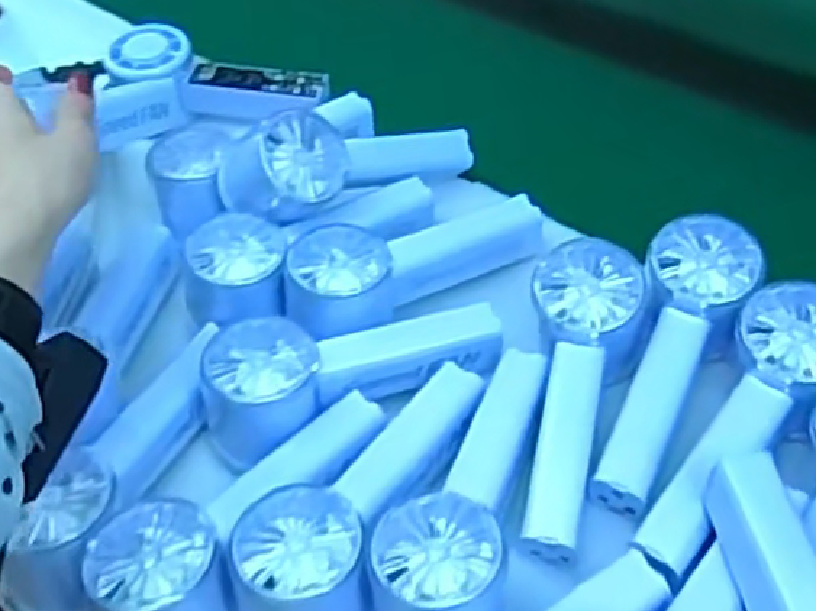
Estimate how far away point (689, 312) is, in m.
0.451
